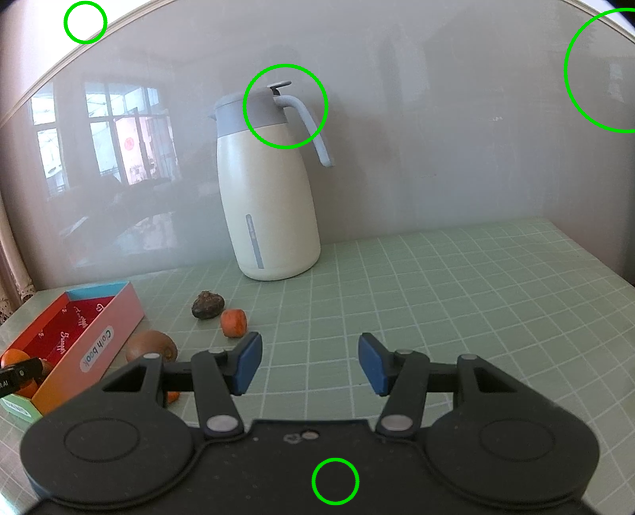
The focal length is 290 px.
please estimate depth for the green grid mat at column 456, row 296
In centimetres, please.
Roughly 31.3 centimetres.
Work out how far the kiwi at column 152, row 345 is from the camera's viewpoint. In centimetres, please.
Roughly 25.8 centimetres.
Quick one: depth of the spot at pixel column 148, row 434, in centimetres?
Roughly 4.7 centimetres.
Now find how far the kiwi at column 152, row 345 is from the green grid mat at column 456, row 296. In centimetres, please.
Roughly 33.2 centimetres.
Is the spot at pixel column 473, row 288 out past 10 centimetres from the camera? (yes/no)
Yes.
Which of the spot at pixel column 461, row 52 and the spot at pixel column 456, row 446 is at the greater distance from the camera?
The spot at pixel column 461, row 52.
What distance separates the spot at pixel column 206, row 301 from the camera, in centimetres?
Roughly 35.3 centimetres.
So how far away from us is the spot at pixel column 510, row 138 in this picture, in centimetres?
Roughly 42.0 centimetres.
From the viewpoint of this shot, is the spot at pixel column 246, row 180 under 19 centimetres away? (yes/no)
No.
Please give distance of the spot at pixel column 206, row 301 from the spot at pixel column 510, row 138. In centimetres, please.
Roughly 58.2 centimetres.
